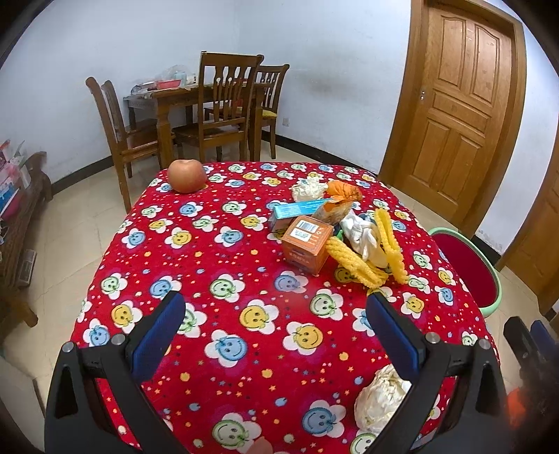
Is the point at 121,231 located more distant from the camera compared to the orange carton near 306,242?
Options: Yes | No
Yes
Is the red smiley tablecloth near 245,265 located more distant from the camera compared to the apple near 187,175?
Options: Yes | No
No
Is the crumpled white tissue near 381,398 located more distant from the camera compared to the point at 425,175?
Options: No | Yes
No
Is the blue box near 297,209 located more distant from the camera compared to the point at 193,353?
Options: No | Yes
Yes
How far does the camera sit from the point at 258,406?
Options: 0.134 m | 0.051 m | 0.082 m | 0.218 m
0.134 m
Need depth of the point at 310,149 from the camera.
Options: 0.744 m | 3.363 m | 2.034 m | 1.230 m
2.034 m
